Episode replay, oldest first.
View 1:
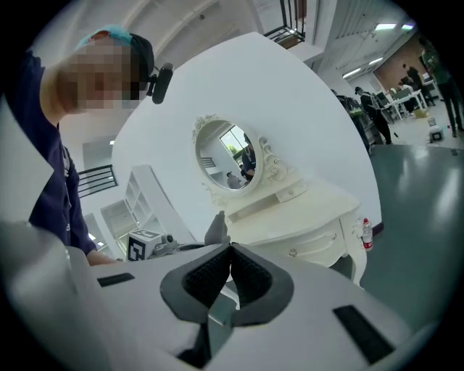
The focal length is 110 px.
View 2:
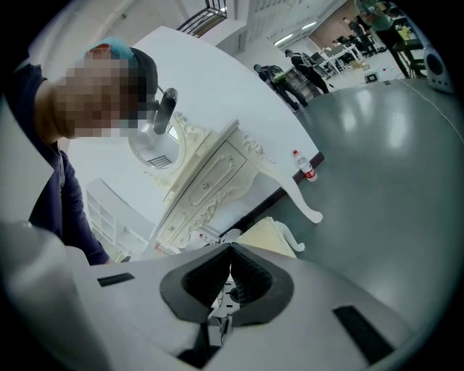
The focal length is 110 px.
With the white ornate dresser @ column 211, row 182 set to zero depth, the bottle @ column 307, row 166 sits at 266 millimeters.
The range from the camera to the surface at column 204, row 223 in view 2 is 595 millimeters.
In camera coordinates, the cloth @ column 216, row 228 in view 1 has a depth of 198 millimeters.
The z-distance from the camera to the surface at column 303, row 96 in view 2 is 1907 millimeters.
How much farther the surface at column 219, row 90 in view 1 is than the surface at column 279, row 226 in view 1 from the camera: 181 millimeters.
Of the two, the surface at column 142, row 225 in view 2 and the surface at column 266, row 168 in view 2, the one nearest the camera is the surface at column 266, row 168 in view 2.
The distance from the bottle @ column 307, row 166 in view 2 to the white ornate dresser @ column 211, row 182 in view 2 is 737 millimeters.
